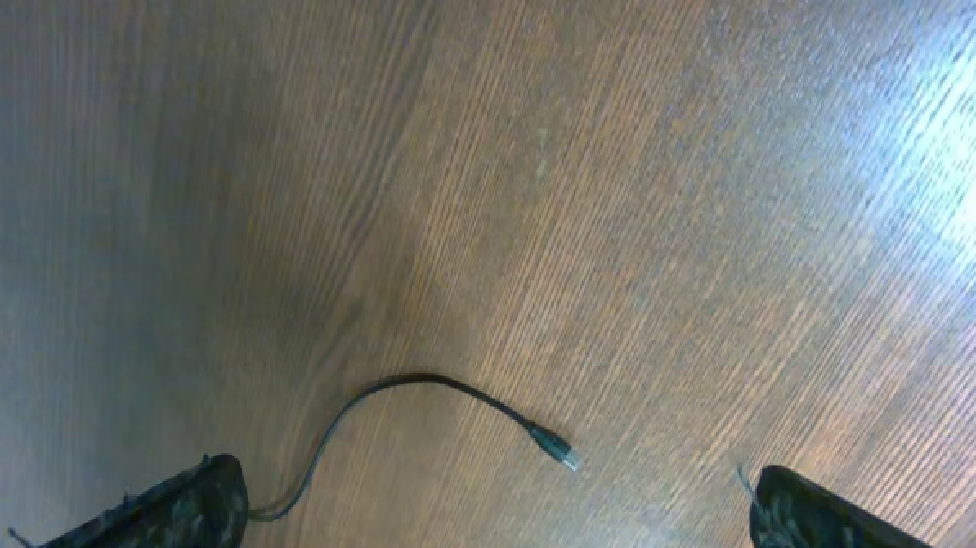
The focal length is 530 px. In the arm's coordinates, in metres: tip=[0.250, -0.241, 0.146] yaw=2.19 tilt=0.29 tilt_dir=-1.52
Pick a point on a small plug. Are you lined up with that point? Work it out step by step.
Small plug: pixel (553, 444)
Going straight down, the gripper lands at: (590, 279)
Gap right in the picture ≈ -0.014 m
Gap up in the picture ≈ -0.087 m
Picture right, in the arm's axes = (cos(yaw), sin(yaw)) = (cos(2.19), sin(2.19)) = (-0.580, 0.814)
Picture up, in the arm's axes = (-sin(yaw), cos(yaw)) = (-0.814, -0.580)
Move = gap right × picture right + gap up × picture up = -0.014 × (-0.580, 0.814) + (-0.087) × (-0.814, -0.580) = (0.079, 0.039) m
New position = tip + move = (0.250, -0.241) + (0.079, 0.039) = (0.329, -0.202) m
Length of the move = √(0.079² + 0.039²) = 0.088 m
Lined up (within 0.02 m)? 0.088 ≥ 0.02, so no
